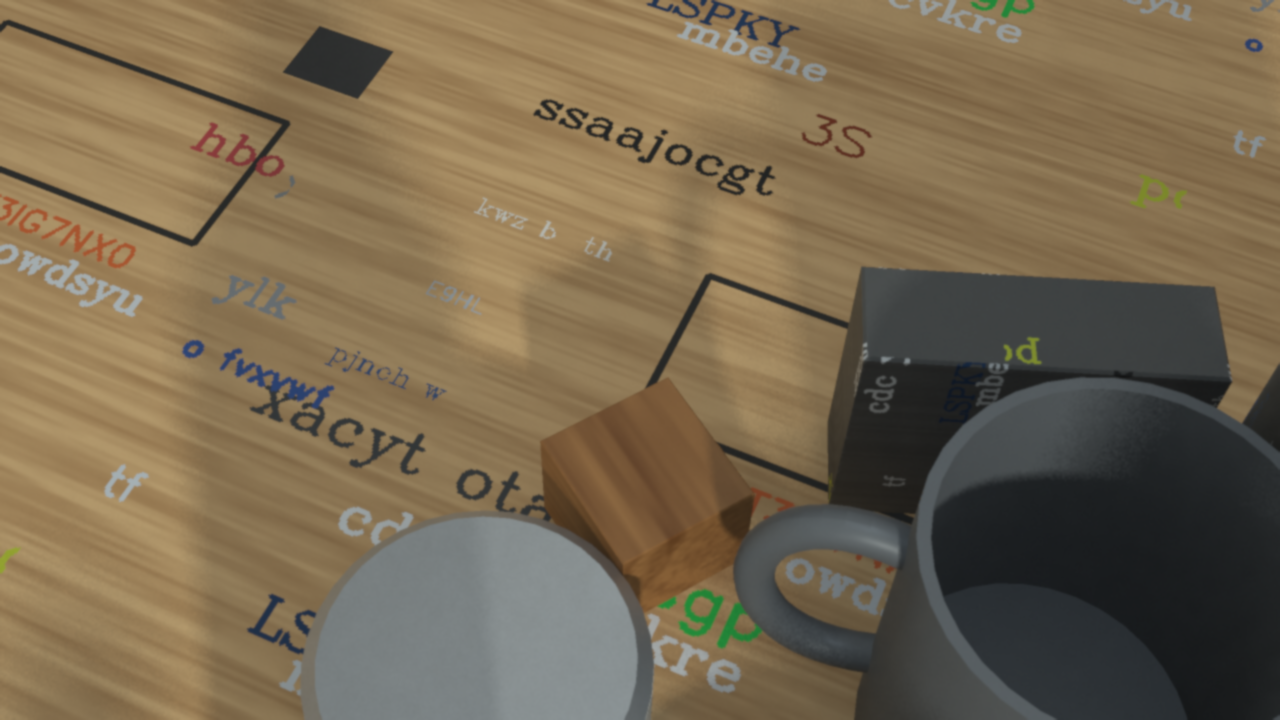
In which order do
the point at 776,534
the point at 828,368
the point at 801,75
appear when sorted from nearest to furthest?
the point at 776,534 → the point at 828,368 → the point at 801,75

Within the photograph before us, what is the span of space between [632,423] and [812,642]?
74 mm

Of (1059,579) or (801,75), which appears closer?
(1059,579)

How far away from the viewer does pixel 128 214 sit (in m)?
0.501

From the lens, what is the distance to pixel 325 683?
0.377 metres

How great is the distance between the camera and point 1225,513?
363 mm

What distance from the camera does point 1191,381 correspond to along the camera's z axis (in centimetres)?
38.4

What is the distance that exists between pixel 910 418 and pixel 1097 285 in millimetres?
57

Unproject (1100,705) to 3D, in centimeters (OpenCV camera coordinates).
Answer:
(11.9, 8.9, 41.0)

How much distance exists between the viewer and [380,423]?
459 mm

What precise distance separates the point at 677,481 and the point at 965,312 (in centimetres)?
8.4

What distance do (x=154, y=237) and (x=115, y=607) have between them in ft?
0.415

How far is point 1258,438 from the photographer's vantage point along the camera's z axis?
34.4 centimetres

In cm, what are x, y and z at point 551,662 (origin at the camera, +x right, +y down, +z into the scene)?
(-2.1, 7.2, 38.1)

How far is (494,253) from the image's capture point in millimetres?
495

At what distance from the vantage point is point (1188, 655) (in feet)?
1.317

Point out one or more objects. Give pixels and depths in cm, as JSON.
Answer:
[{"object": "block", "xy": [648, 492], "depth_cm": 40.7}]

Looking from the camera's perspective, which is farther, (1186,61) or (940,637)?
(1186,61)
